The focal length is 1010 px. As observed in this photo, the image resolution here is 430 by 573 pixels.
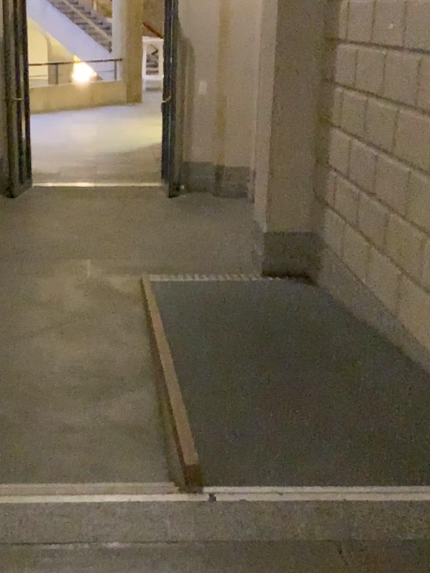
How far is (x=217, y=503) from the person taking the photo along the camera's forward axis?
3333mm

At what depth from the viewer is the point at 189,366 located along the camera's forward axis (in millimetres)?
4883

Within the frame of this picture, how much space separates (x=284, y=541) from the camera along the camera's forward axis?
3.12m

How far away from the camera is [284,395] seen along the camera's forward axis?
4.54 metres

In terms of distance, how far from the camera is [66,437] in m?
4.68

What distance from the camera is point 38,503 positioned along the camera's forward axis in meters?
3.25

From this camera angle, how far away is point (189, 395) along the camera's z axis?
4.42 meters
